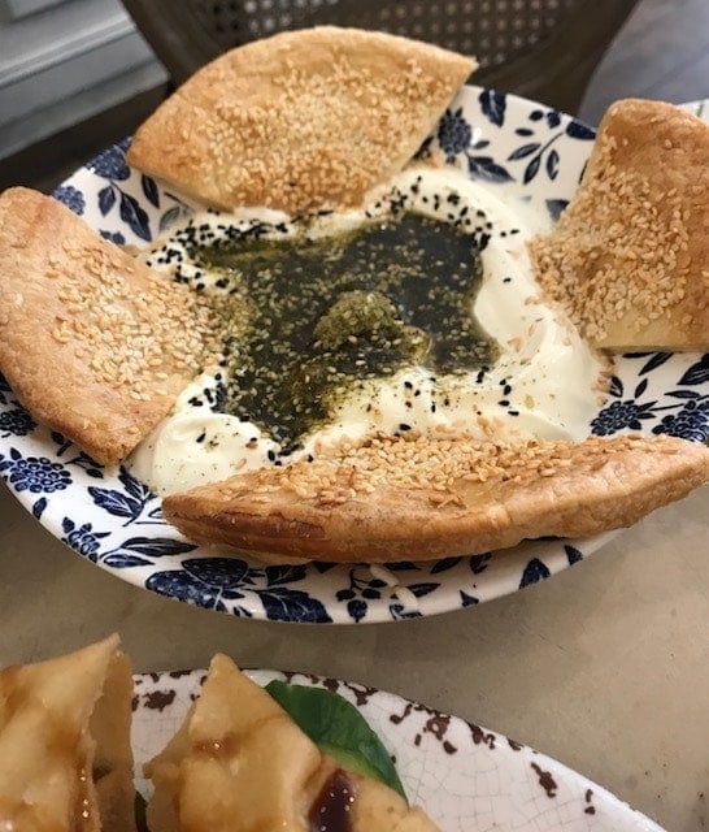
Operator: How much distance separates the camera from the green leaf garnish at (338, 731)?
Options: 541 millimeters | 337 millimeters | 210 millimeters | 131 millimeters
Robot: 337 millimeters
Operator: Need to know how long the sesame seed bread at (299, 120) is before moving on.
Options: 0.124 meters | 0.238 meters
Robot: 0.124 meters
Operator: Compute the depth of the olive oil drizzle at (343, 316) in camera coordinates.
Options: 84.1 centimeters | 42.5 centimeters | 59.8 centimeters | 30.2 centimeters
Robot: 42.5 centimeters
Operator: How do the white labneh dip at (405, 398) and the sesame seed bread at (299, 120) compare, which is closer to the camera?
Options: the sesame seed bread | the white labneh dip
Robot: the white labneh dip
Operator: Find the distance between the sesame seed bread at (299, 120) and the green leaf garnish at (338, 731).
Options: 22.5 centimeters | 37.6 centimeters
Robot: 22.5 centimeters
